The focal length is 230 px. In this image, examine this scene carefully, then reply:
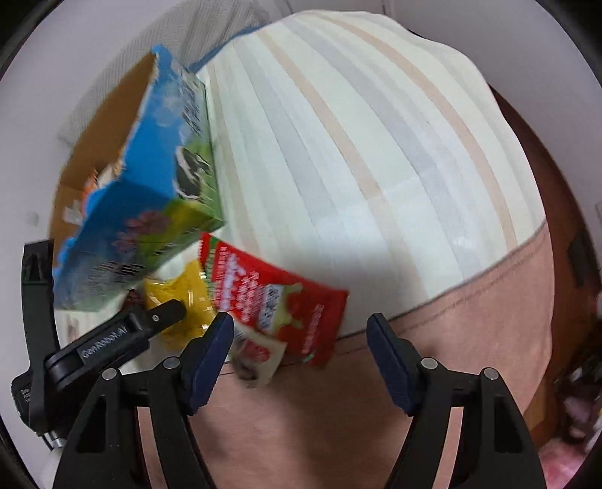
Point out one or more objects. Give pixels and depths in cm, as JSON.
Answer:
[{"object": "striped cream cloth", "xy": [376, 132], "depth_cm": 15.4}]

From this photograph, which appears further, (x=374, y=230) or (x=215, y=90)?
(x=215, y=90)

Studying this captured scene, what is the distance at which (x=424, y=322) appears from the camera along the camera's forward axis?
131mm

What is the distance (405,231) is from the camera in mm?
139

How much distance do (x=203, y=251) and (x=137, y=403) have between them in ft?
0.48

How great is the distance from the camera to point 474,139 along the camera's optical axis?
12.8 centimetres

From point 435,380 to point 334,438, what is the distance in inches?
5.42

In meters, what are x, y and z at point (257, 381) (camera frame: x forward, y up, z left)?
(0.164, -0.103, 0.038)

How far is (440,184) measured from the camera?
13.6 cm

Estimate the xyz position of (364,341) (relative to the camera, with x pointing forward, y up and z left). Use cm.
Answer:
(14.6, -6.0, -4.0)

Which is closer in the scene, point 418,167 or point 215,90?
point 418,167

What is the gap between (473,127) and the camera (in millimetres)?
129

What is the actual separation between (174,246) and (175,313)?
0.07 m

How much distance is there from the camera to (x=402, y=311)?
0.446ft

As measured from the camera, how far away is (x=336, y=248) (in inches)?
6.02

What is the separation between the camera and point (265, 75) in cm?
19.9

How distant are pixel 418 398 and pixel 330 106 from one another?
207 millimetres
